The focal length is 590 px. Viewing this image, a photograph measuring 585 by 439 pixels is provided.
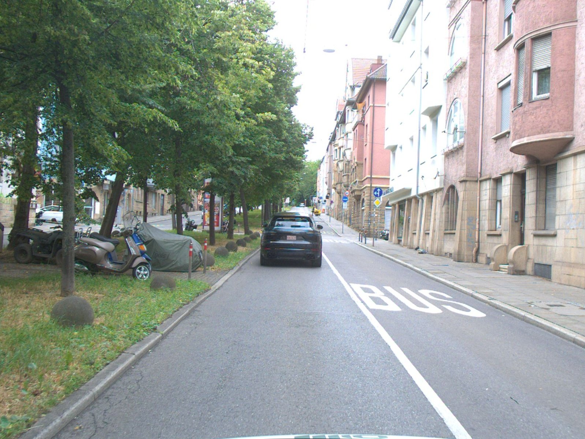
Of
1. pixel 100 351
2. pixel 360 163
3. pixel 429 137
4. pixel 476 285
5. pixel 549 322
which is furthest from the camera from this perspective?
pixel 360 163

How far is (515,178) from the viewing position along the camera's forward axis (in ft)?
65.1

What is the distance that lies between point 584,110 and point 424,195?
630 inches

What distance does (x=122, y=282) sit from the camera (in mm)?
11424

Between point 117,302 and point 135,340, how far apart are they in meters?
2.02

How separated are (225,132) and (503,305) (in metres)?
8.75

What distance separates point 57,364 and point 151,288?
18.0 ft

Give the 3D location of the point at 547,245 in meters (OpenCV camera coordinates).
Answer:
(7.39, 0.73, 16.92)

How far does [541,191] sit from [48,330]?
15174 millimetres

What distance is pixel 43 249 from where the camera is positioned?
53.3ft

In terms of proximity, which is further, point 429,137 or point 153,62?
point 429,137

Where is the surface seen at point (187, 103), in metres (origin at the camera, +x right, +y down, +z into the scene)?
(-2.73, -2.87, 15.44)

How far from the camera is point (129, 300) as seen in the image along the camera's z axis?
9473mm

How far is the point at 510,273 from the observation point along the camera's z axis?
1816 cm

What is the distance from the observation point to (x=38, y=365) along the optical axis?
5258mm

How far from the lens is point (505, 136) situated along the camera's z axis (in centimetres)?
2075

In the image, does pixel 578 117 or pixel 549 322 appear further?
pixel 578 117

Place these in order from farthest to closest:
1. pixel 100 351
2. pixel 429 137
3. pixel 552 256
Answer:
pixel 429 137, pixel 552 256, pixel 100 351

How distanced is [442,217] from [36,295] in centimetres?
2074

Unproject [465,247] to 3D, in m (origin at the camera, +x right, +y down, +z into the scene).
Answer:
(6.90, 1.08, 23.31)

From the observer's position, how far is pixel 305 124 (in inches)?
1293

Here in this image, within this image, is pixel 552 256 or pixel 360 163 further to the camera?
pixel 360 163

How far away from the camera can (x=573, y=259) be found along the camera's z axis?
50.2ft
